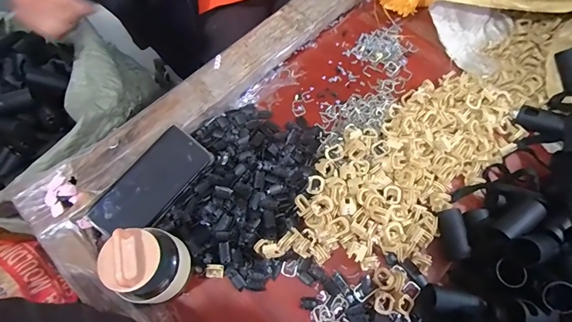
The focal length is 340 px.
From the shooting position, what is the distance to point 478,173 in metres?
0.46

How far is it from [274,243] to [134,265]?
162 mm

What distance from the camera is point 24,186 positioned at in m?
0.46

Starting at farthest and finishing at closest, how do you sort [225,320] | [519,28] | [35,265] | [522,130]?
[35,265] > [519,28] > [522,130] > [225,320]

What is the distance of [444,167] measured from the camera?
45.2 cm

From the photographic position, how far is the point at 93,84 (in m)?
0.55

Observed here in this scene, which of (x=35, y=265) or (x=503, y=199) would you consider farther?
(x=35, y=265)

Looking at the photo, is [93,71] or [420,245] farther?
[93,71]

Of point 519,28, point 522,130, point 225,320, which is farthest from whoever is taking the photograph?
point 519,28

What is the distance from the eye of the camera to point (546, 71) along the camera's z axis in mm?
487

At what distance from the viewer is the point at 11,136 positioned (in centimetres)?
58.1

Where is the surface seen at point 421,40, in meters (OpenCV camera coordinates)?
(0.226, -0.200, 0.559)

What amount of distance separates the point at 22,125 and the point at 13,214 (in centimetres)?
15.3

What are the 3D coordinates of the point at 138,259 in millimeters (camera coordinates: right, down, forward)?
(-146, 98, 331)

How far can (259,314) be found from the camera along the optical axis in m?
0.41

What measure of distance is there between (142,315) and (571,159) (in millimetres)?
568

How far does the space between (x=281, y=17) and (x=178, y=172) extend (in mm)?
295

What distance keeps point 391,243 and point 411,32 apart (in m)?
0.36

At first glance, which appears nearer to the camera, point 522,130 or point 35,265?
point 522,130

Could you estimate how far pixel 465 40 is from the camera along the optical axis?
54.4 cm

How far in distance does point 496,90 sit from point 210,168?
43.1 centimetres

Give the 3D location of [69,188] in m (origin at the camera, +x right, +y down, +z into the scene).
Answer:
(-0.292, 0.038, 0.454)

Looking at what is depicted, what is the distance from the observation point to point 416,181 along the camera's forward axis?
443 millimetres
